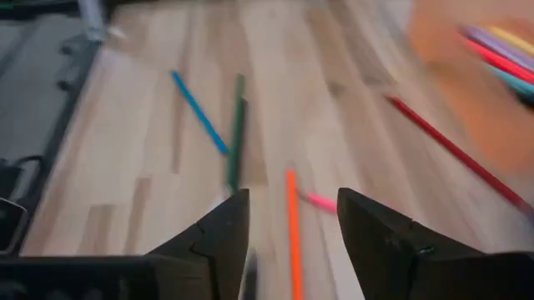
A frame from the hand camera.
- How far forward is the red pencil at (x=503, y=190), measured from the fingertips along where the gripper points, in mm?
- 123 millimeters
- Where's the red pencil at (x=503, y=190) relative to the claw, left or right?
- right
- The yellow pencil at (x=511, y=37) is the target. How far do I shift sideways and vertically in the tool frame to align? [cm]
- 31.0 centimeters right, 7.2 centimeters up
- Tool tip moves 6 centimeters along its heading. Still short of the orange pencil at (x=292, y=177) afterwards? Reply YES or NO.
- YES
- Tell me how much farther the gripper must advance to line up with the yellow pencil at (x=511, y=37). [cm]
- 29.2 centimeters
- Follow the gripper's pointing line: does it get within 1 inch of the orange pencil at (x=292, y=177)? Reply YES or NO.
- NO
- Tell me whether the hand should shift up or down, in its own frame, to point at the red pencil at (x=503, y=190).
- down
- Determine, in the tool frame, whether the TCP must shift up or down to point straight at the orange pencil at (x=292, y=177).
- down
